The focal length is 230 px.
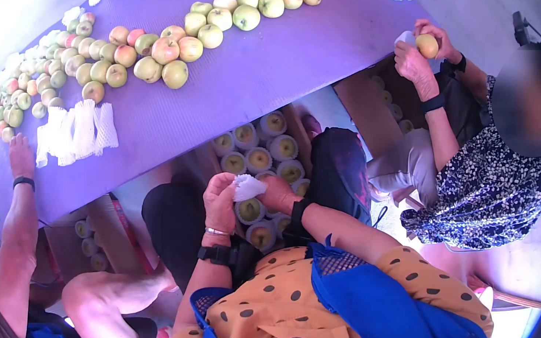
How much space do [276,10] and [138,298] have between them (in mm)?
799

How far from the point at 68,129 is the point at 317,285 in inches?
24.40

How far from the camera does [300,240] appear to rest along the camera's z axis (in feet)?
1.492

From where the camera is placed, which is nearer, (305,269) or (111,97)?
(305,269)

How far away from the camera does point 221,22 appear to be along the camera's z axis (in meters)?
0.461

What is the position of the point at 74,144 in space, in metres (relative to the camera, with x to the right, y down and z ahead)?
(-0.459, -0.050, 0.385)

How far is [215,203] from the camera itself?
1.302ft

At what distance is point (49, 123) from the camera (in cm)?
38.2

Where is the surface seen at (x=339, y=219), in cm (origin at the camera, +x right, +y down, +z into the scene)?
(13.1, 9.6, 40.7)

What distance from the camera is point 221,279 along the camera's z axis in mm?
362

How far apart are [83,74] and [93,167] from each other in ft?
0.848

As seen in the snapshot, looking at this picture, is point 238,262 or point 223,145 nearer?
point 238,262

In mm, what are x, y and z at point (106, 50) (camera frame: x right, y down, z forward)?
(-424, -315, 421)

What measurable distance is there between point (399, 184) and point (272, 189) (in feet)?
1.213

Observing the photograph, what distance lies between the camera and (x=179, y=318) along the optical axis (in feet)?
1.027

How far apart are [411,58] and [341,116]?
0.525 metres

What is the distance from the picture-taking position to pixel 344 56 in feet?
1.660

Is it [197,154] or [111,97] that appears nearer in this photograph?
[111,97]

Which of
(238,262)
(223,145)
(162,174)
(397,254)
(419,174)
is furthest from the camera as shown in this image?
(162,174)

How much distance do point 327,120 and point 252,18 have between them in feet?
1.811

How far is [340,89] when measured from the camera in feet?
2.729

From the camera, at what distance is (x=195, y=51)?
433mm

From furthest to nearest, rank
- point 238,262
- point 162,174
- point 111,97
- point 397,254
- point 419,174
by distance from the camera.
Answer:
point 162,174 → point 419,174 → point 111,97 → point 238,262 → point 397,254
